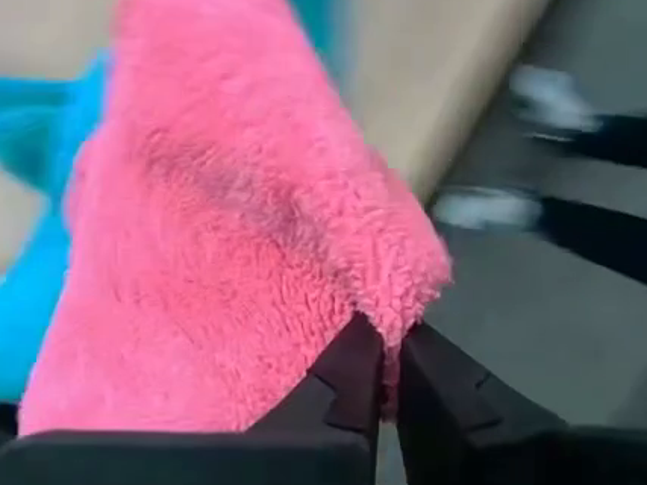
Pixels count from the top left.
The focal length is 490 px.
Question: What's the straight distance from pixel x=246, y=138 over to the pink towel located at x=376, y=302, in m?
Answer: 0.059 m

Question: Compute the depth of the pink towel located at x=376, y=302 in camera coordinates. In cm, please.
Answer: 9.9 cm

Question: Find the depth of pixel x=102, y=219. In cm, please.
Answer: 14.6 cm

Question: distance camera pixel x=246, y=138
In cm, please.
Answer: 13.0 cm

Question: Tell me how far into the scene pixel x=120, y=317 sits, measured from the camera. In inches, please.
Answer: 5.5 in

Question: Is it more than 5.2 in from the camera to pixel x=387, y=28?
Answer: yes

